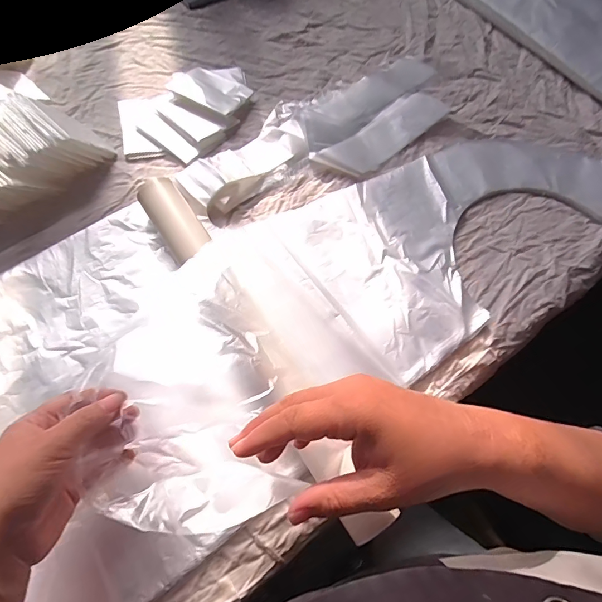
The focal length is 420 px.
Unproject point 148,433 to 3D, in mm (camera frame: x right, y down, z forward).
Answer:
(-124, 108, 344)

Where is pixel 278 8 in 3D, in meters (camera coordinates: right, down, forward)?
(-0.031, -0.416, 0.600)

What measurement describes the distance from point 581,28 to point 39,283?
0.752 meters

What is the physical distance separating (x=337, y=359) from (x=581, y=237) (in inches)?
12.23

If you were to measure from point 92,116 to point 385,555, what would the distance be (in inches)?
22.11

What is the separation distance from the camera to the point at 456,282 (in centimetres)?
41.6

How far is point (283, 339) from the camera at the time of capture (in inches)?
14.75

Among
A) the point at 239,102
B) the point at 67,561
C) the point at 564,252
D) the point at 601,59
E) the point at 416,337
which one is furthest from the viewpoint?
the point at 601,59

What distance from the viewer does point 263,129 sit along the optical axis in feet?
1.609

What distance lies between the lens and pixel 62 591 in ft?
0.971

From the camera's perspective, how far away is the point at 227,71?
0.527 m

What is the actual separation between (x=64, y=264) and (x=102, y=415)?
0.194 metres

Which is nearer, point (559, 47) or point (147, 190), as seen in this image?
point (147, 190)

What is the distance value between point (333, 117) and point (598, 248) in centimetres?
32.8

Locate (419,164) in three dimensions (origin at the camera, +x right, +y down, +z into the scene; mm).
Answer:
(134, -154, 476)

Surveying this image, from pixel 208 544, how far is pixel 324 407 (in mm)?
170

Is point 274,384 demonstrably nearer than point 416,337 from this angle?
Yes

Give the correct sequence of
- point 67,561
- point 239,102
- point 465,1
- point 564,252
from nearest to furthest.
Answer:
1. point 67,561
2. point 564,252
3. point 239,102
4. point 465,1

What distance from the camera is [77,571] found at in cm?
30.3

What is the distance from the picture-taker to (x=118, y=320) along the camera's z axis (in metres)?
0.384

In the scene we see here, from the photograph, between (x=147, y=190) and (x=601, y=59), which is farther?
(x=601, y=59)

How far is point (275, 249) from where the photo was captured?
417 mm

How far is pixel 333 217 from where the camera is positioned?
0.444 metres
